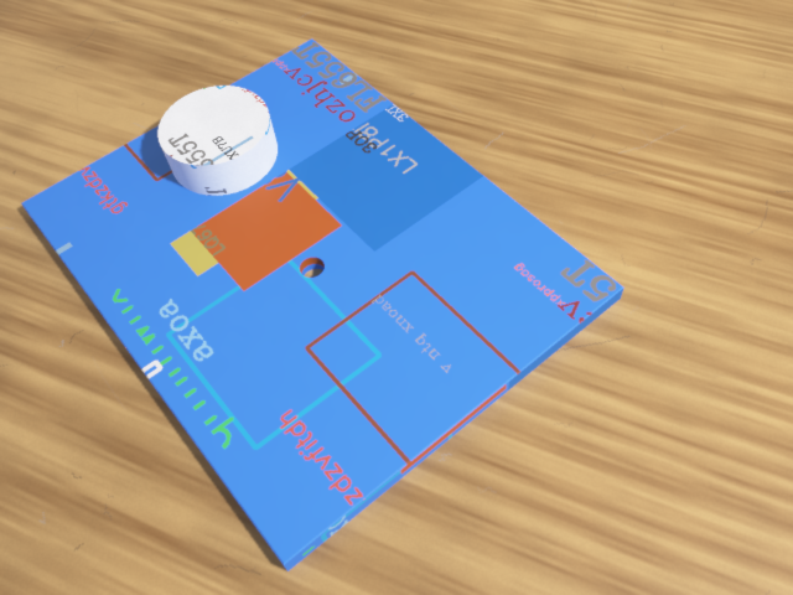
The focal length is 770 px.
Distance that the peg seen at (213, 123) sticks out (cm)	1.9
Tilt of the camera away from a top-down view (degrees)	34
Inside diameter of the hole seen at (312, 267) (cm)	1.0
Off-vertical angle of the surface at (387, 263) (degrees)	90
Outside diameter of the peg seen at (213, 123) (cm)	4.9
